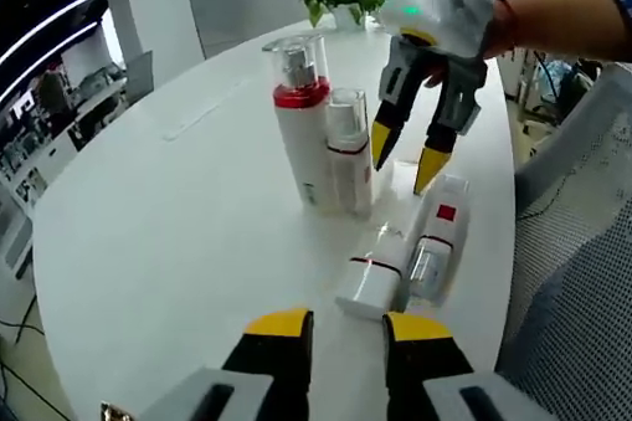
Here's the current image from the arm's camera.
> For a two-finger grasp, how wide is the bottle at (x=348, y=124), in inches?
roughly 1.2 inches
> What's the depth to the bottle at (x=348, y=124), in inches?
roughly 7.2 inches
